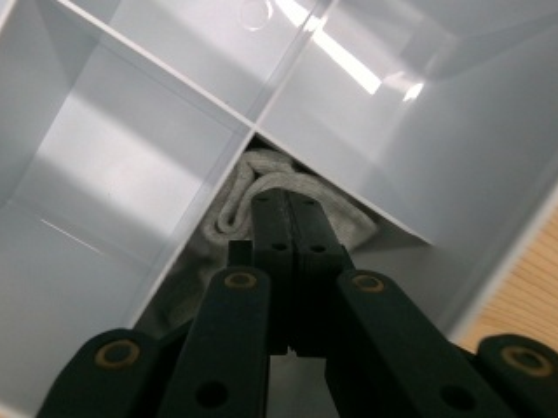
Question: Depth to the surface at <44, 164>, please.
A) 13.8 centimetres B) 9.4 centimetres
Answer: A

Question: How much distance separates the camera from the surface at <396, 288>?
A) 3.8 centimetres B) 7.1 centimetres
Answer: B

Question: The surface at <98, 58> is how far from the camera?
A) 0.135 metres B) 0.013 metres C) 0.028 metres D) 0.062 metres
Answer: A

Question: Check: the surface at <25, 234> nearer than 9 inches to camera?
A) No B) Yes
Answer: B

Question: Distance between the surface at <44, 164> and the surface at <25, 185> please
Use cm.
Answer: 1.1 centimetres

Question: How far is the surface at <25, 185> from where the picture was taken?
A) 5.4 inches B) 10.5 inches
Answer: A

